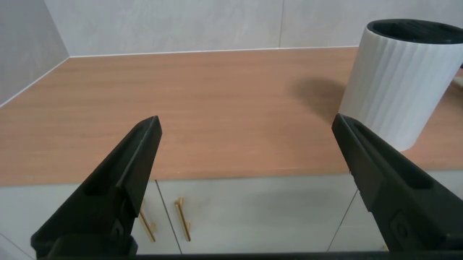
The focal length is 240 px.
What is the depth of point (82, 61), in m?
0.833
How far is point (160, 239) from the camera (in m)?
0.573
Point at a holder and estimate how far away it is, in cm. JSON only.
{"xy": [398, 79], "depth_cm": 35.9}
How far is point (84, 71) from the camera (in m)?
0.751
